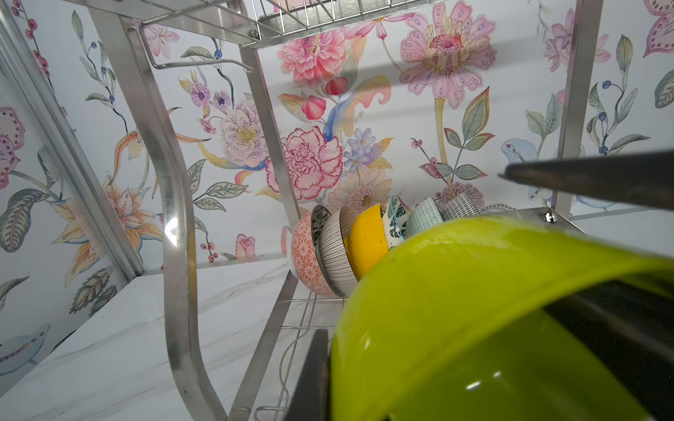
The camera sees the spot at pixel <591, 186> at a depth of 6.3 cm.
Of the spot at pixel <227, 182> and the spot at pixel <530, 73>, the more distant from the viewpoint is the spot at pixel <227, 182>.
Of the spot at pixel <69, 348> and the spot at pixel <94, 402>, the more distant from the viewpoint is the spot at pixel <69, 348>.
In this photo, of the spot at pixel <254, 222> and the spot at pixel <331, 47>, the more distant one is the spot at pixel <254, 222>.
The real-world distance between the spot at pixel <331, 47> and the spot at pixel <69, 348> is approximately 60.5 cm.
